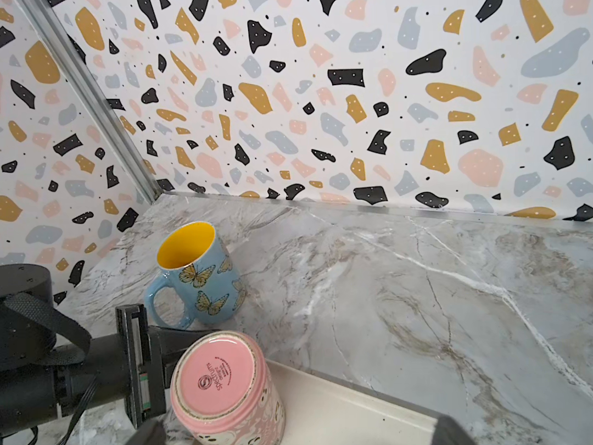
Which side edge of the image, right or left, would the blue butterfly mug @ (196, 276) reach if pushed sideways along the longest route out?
right
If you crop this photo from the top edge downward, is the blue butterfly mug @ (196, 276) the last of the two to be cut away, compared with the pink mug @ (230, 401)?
no
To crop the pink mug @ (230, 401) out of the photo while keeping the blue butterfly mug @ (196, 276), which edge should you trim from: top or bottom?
bottom
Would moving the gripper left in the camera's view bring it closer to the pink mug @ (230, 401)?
yes
